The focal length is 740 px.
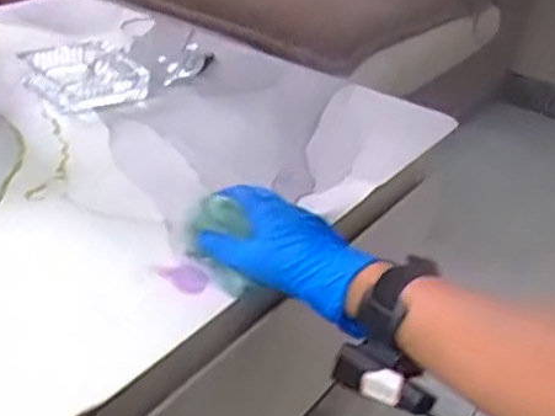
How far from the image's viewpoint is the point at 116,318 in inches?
22.34

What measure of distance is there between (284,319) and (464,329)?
381 mm

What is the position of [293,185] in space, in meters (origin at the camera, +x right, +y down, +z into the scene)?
(0.018, -0.025, 0.827)

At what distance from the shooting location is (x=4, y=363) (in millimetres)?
524

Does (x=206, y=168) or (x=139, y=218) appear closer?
(x=139, y=218)

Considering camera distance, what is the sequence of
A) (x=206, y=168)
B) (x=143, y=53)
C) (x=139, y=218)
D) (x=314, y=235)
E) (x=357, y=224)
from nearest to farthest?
1. (x=314, y=235)
2. (x=139, y=218)
3. (x=206, y=168)
4. (x=143, y=53)
5. (x=357, y=224)

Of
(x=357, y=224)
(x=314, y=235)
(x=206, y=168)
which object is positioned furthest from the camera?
(x=357, y=224)

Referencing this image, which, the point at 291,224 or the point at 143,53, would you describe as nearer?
the point at 291,224

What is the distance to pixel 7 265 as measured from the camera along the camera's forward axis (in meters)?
0.596

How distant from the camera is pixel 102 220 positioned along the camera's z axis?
2.158 feet

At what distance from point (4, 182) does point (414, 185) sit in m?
0.576

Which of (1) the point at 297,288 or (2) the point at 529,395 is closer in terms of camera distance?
(2) the point at 529,395

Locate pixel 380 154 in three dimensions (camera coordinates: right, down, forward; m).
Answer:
(0.155, -0.080, 1.121)

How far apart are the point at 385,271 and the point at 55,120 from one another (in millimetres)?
509

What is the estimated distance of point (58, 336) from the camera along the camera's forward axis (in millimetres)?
547

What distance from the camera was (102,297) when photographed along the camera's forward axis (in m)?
0.572

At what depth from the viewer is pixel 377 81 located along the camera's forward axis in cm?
240.6

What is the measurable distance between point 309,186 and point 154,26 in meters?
0.359

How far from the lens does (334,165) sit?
46.41 inches

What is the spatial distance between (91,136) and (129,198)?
15.1 centimetres

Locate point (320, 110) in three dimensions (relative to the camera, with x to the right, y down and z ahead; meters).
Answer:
(0.064, -0.145, 1.115)

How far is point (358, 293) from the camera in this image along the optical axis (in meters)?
0.513

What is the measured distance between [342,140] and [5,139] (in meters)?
0.518
